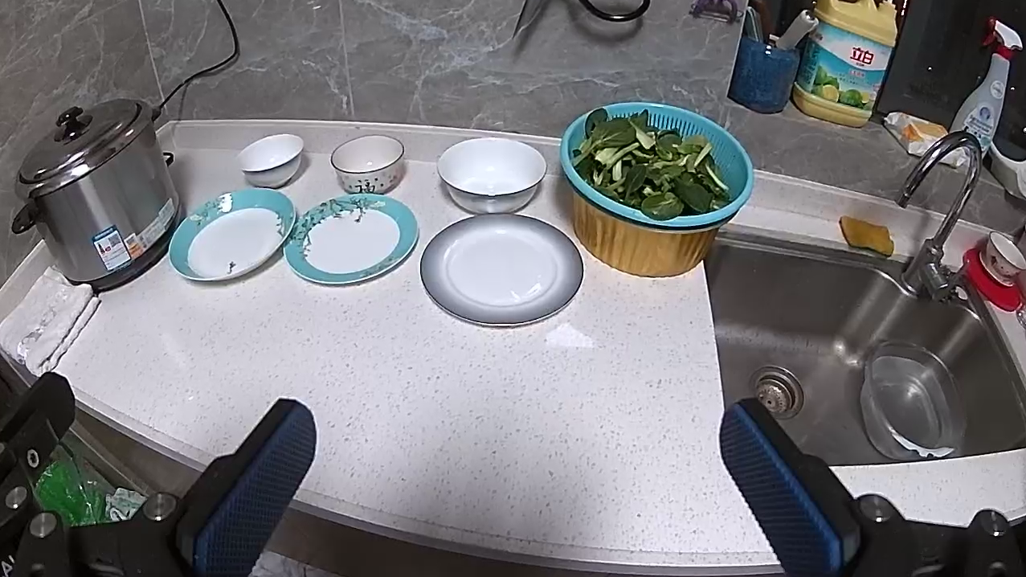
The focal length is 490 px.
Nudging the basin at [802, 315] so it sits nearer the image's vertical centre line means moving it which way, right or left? Left
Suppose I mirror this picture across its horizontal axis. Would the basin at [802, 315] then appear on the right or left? Right
